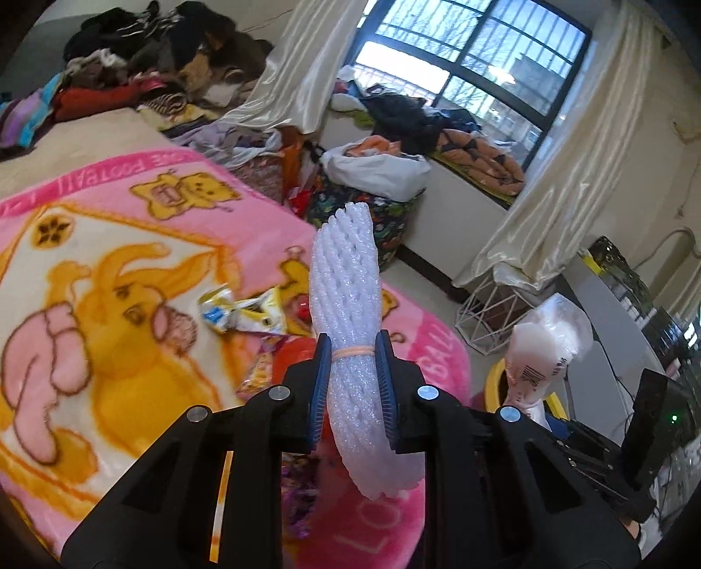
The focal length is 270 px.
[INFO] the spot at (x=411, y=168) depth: 1.129 m.
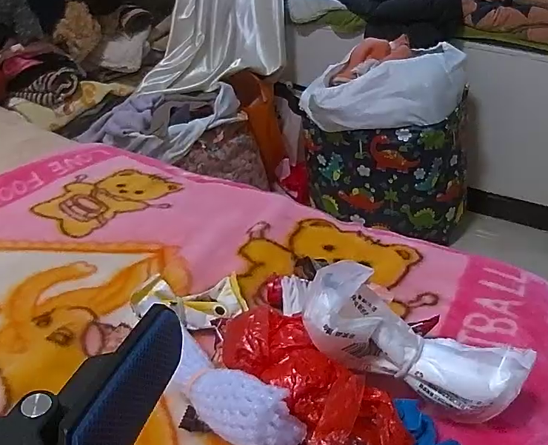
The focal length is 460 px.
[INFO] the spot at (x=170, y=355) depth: 0.107 m.
